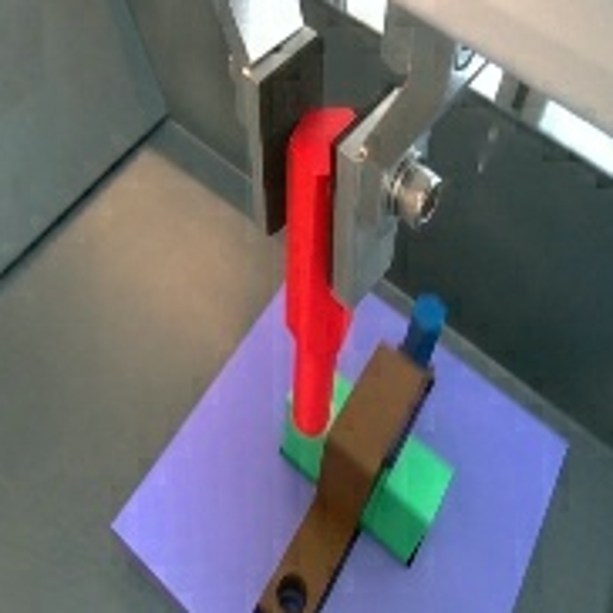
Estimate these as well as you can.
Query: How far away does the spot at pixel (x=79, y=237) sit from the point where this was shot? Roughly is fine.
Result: 50 cm
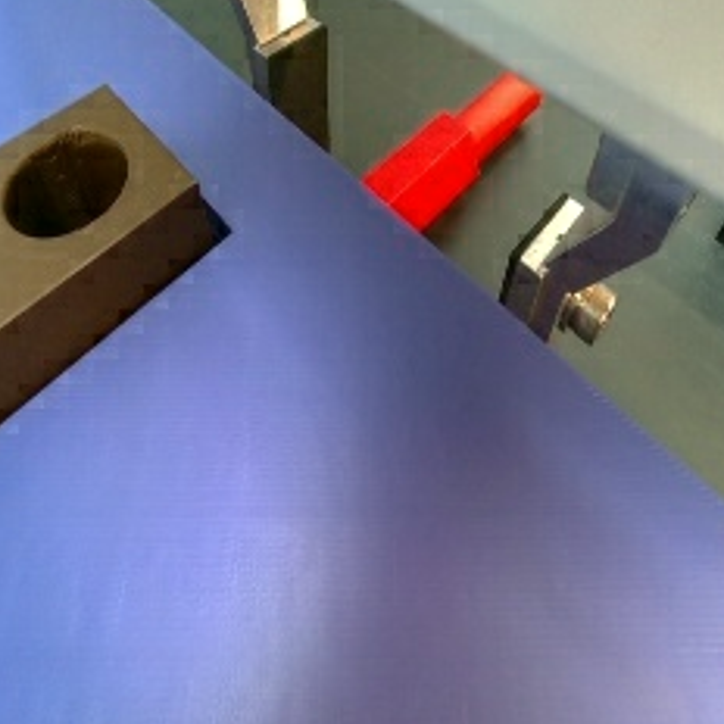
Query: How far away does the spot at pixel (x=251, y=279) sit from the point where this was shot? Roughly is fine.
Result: 8 cm
